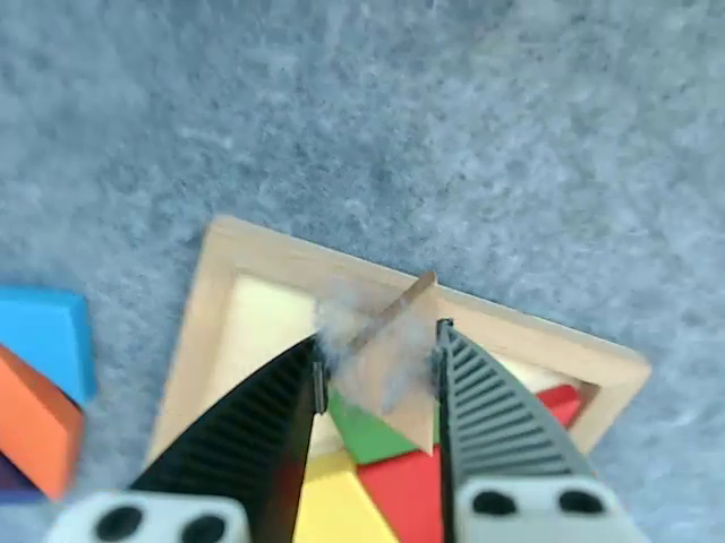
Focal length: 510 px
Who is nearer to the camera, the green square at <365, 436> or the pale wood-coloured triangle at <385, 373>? The pale wood-coloured triangle, it seems.
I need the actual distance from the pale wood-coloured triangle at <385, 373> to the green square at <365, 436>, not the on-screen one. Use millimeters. About 42 mm apart.
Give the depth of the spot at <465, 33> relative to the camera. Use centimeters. It's about 11.1 cm away.
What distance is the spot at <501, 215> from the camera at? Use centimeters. Approximately 12.8 cm.
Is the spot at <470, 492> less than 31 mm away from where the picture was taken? no
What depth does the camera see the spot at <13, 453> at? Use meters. Looks like 0.157 m.
